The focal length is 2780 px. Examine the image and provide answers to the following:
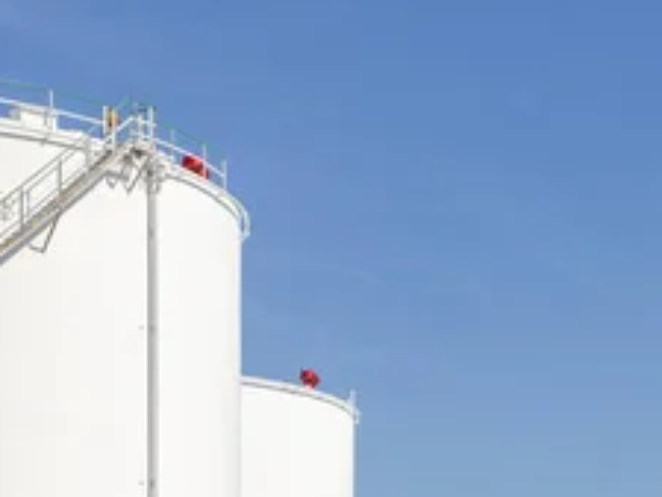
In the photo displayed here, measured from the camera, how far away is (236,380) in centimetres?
4639

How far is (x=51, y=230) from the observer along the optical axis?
39767mm

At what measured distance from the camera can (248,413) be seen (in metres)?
59.2

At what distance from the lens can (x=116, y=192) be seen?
41.1 m

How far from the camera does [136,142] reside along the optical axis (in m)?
41.6

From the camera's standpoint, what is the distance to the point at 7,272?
3908 centimetres

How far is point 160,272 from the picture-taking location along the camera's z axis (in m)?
41.9

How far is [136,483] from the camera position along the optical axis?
40.9 m

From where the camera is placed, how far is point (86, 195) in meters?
40.4
